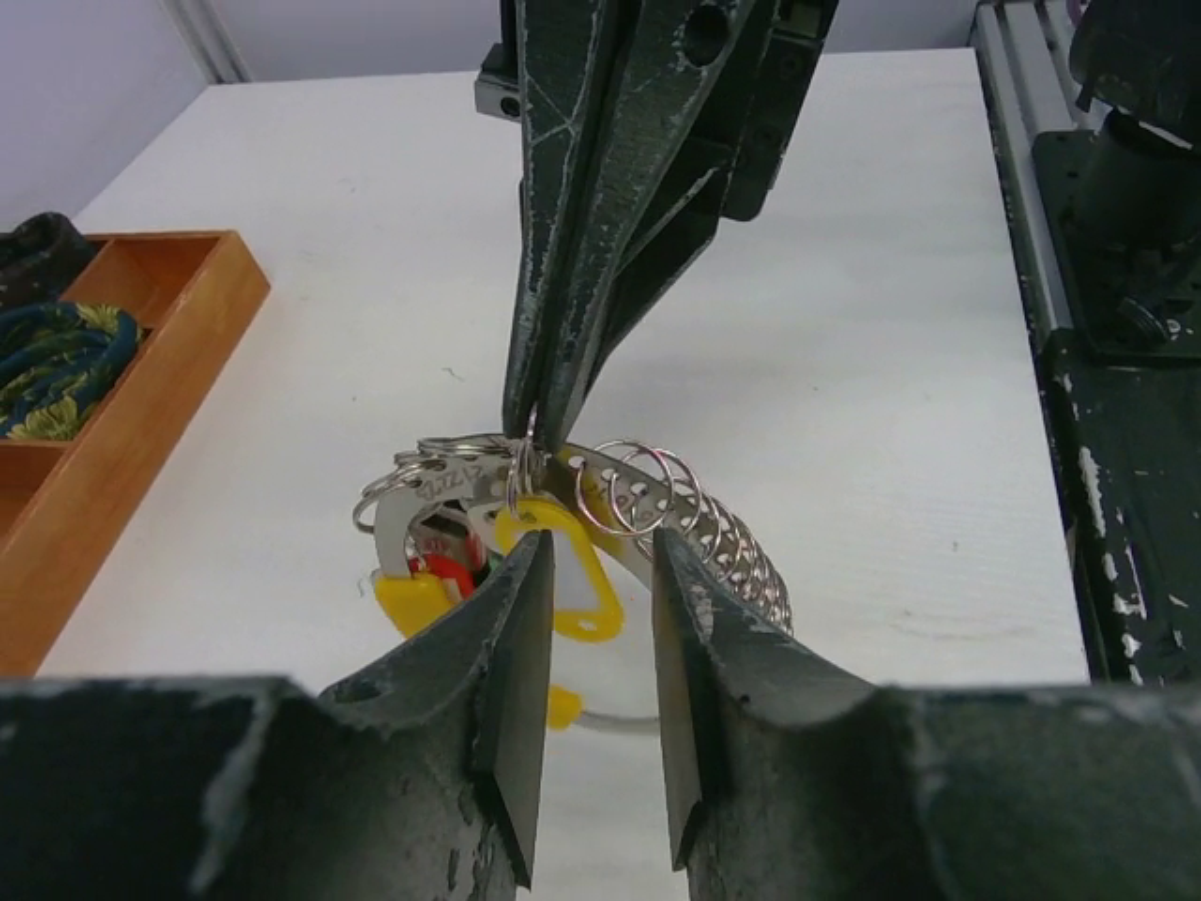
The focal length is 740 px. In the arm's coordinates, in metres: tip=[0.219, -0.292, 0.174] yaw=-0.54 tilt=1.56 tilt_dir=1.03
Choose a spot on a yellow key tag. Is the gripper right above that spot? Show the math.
Yellow key tag: at (593, 627)
Going straight down, the gripper lands at: (626, 611)
Offset right in the picture ≈ -0.009 m
Offset up in the picture ≈ -0.001 m
Picture right, in the arm's axes = (cos(yaw), sin(yaw)) = (cos(-0.54), sin(-0.54)) = (0.858, -0.514)
Picture up, in the arm's axes = (-sin(yaw), cos(yaw)) = (0.514, 0.858)
Move = offset right * picture right + offset up * picture up = -0.009 * (0.858, -0.514) + (-0.001) * (0.514, 0.858) = (-0.008, 0.004) m
Target = tip + move = (0.219, -0.292) + (-0.008, 0.004) = (0.211, -0.288) m
Length of the move = sqrt((-0.008)^2 + 0.004^2) = 0.009 m
Lined up (within 0.02 m)? 0.009 < 0.02, so yes
